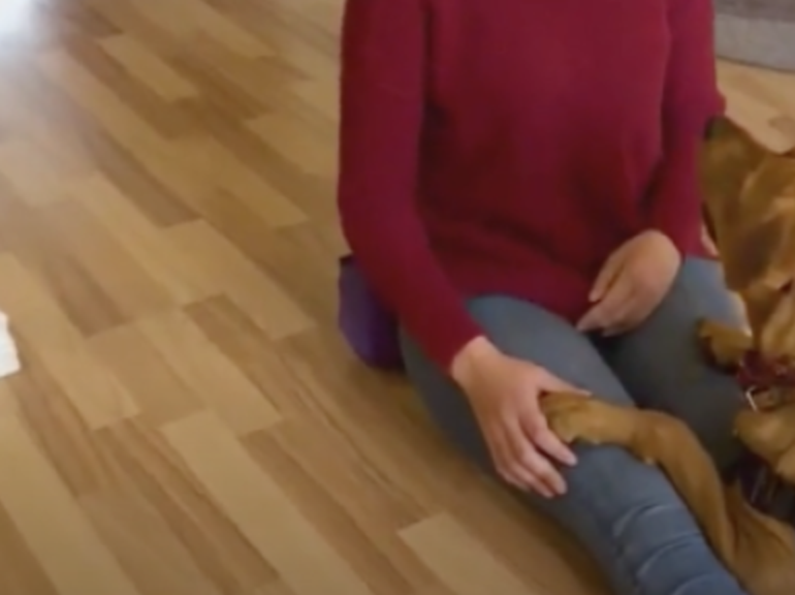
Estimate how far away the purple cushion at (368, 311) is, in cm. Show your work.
Edges: (339, 273), (402, 368)
Physical span ≈ 14.1 cm
Apparent span = sqrt((402 - 339)^2 + (368 - 273)^2) = 114 px
Focal length ≈ 1470 px
Depth = focal length * physical span / apparent span = 1470 * 14.1 / 114 = 181.8 cm
